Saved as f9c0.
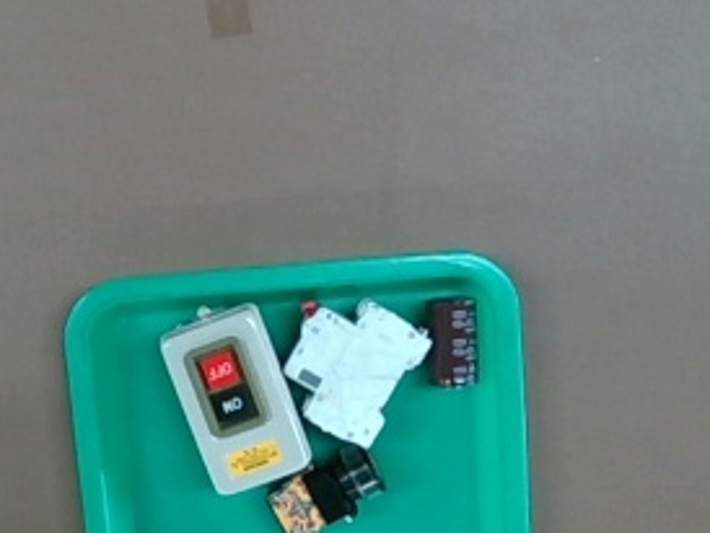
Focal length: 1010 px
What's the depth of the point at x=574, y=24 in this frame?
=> roughly 24 in
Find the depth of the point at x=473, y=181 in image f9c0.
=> roughly 24 in
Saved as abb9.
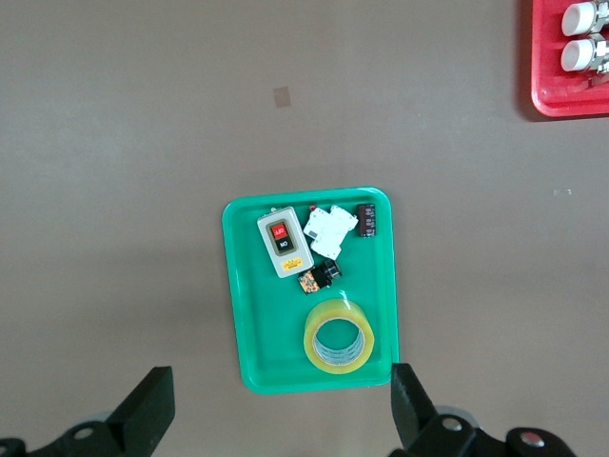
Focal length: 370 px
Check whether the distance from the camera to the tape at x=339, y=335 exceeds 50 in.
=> no
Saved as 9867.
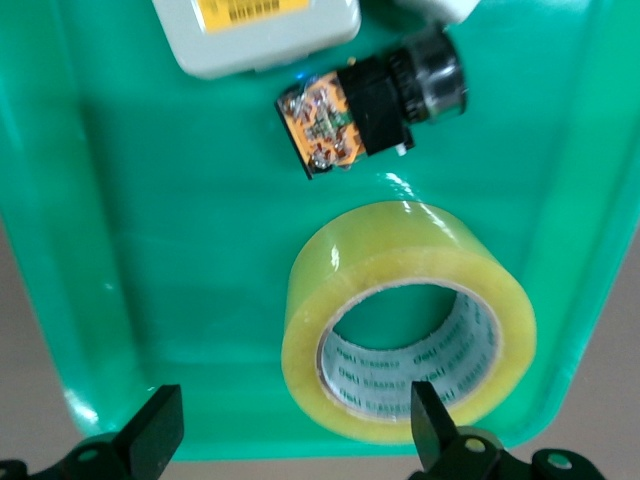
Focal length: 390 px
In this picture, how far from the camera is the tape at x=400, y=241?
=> roughly 6 in
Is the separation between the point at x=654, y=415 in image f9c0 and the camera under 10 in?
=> no
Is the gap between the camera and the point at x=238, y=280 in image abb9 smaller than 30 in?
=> yes
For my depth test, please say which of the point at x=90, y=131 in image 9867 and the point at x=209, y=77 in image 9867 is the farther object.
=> the point at x=90, y=131 in image 9867
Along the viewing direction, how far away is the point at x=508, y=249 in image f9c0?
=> roughly 24 in
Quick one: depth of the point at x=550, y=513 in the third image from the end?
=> roughly 25 in
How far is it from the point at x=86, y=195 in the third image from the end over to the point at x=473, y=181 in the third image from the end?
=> roughly 9 in
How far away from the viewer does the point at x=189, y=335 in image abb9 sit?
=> roughly 25 in
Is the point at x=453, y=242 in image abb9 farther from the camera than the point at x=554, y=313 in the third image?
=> yes
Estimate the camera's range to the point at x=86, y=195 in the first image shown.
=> roughly 23 in
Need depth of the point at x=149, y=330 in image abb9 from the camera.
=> roughly 25 in
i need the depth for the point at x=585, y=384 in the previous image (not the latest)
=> roughly 25 in
